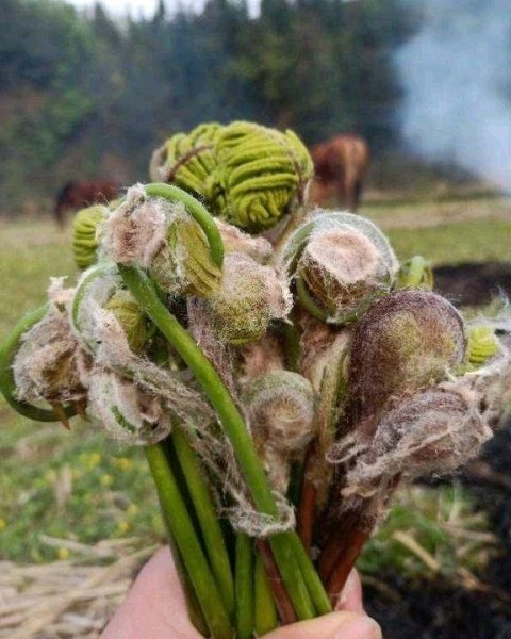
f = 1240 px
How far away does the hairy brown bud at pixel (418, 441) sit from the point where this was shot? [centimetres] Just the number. 40
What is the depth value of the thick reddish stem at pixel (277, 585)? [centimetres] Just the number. 43
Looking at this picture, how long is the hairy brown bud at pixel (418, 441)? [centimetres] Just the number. 5
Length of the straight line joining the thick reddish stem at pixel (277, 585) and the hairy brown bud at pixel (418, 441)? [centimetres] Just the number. 7
